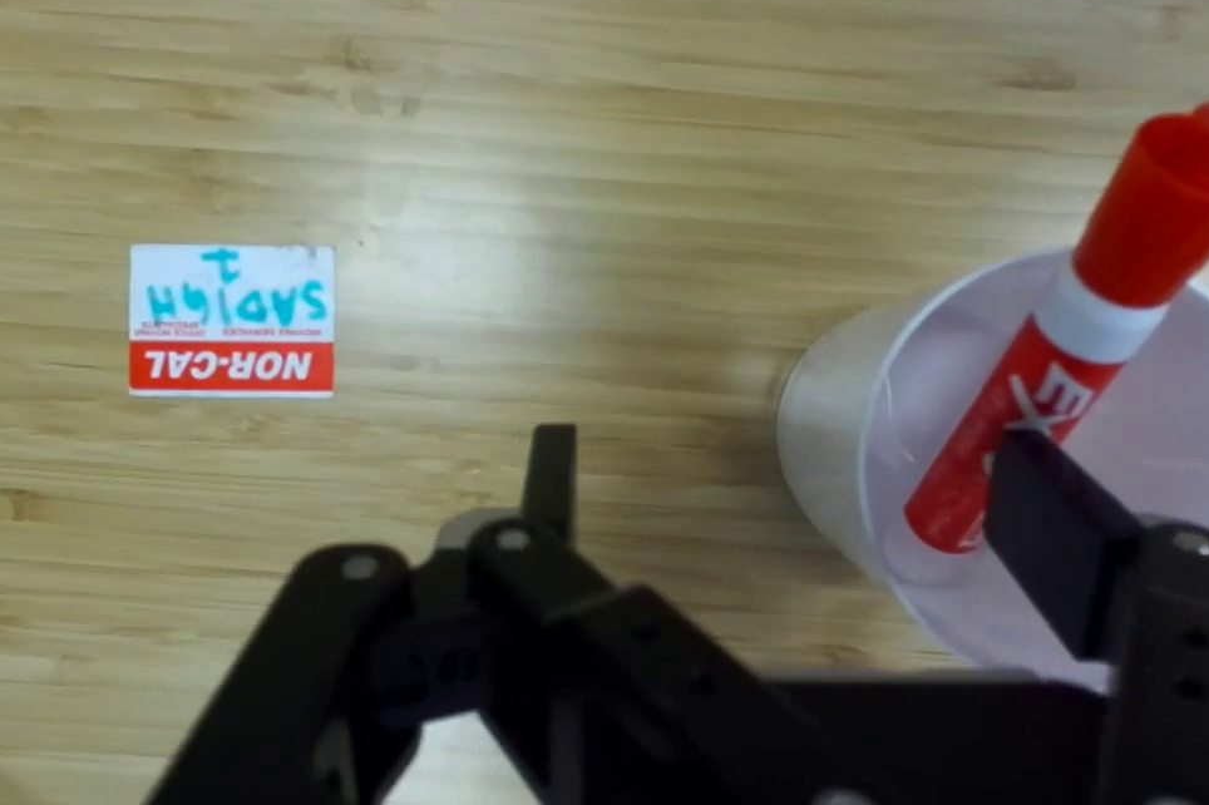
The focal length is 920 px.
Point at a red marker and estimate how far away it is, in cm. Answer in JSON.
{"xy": [1198, 173], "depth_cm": 11.2}
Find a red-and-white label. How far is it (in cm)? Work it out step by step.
Location: (233, 305)
Edges: (131, 320), (334, 320)
Size in the image = 334 − 131 = 203 px
True size ≈ 5.0 cm
Depth = focal length × true size ÷ size in the image = 920 × 5.0 ÷ 203 = 22.7 cm
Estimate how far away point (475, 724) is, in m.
0.234
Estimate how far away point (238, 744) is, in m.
0.084
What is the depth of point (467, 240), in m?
0.235
